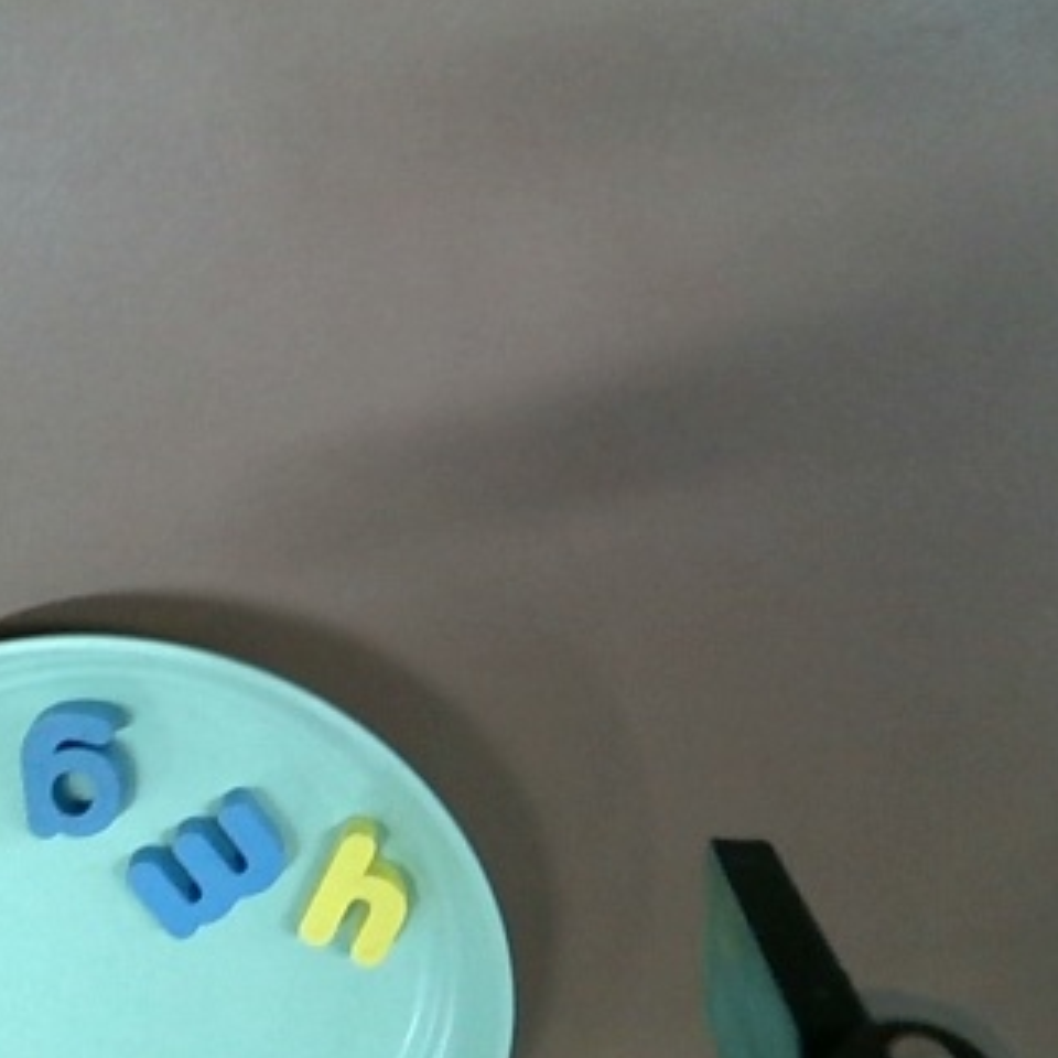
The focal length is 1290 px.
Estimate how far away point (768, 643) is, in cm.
32.1
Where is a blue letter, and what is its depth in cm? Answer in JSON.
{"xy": [219, 864], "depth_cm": 31.7}
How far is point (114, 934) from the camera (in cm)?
32.9
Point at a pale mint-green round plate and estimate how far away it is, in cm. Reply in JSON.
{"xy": [110, 1056], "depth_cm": 33.6}
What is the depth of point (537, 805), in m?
0.33
